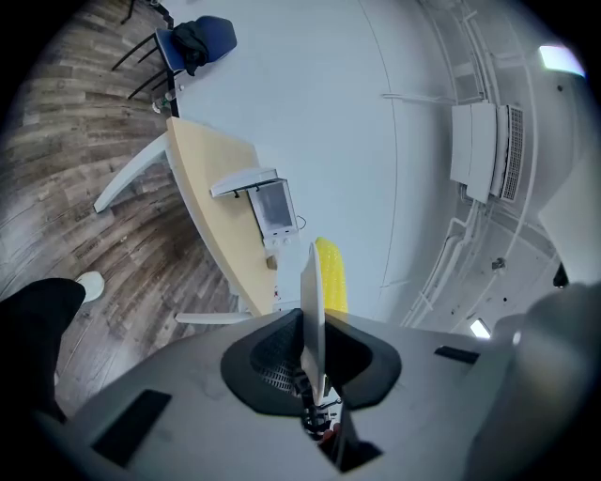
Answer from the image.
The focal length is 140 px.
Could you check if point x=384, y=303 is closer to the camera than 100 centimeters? no
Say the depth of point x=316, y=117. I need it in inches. Estimated at 36.9 inches.
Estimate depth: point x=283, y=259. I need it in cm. It's 160.5 centimeters away.
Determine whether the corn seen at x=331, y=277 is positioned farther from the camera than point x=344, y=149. no
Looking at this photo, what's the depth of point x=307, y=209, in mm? About 1339 millimeters from the camera.
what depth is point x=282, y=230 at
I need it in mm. That's 860 millimeters.
